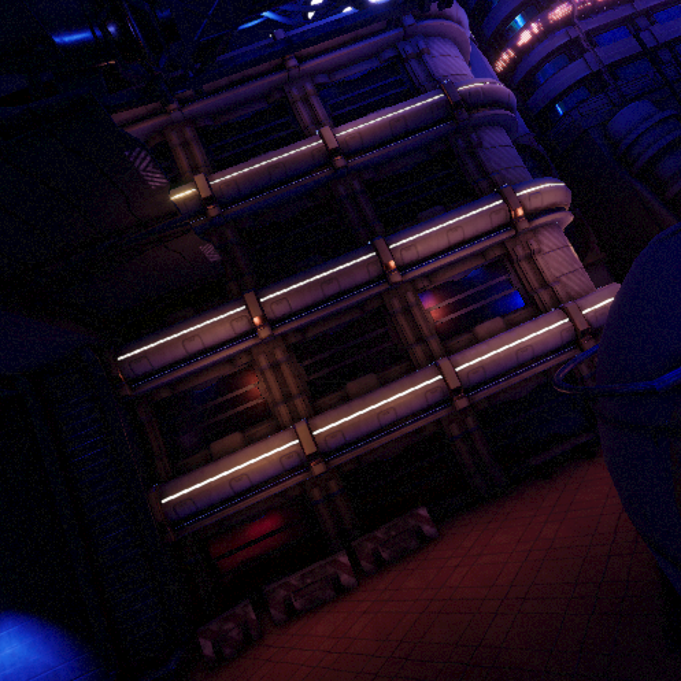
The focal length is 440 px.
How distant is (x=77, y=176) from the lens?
7.29 metres

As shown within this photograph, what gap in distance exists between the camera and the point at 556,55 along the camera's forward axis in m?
31.2

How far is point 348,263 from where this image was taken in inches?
589

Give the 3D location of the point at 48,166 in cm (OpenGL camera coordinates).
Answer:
(-475, 285, -683)

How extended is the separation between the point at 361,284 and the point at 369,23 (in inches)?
335

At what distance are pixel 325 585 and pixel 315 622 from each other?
110 cm

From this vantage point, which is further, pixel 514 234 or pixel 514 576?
pixel 514 234

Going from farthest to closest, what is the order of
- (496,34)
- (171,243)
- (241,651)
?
(496,34) → (241,651) → (171,243)

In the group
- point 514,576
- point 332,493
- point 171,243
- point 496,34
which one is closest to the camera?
point 514,576

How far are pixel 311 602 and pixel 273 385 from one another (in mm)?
6349

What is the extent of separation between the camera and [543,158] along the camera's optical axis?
25.0 m

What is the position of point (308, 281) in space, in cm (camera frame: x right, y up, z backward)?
(-109, 207, -1480)

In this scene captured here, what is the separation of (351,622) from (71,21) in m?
13.0

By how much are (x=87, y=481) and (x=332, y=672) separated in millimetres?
9125

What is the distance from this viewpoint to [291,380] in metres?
15.1

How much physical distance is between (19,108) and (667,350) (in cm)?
856

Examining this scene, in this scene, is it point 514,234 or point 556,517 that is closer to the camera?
point 556,517

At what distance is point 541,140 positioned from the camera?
3336 cm

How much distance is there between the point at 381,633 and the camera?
982cm

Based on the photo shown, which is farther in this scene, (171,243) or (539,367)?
(539,367)

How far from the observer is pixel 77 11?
5.98 metres

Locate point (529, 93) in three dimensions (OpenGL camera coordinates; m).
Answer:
(14.70, 19.35, -33.26)

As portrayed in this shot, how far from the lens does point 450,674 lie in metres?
7.74
